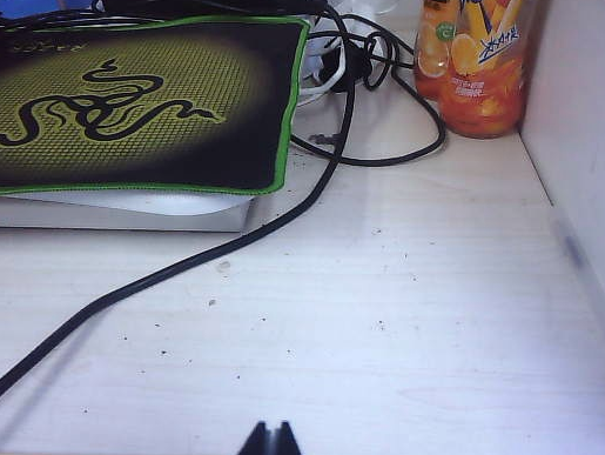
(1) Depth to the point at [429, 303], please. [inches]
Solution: 11.5 inches
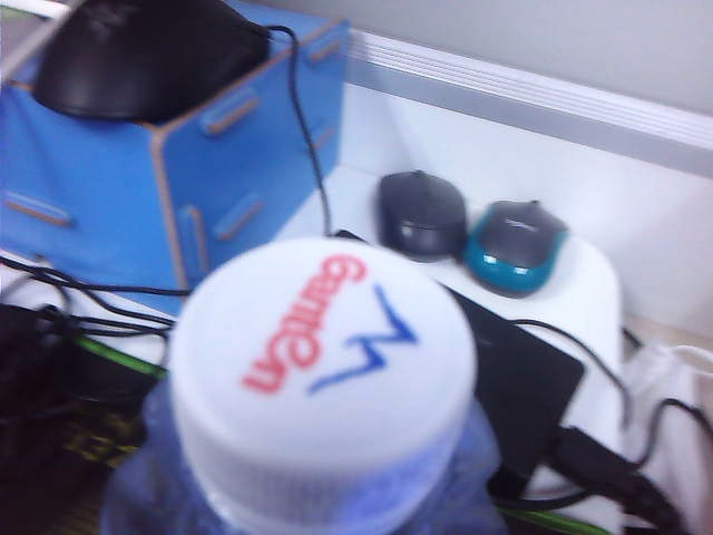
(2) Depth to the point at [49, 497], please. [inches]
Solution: 8.3 inches
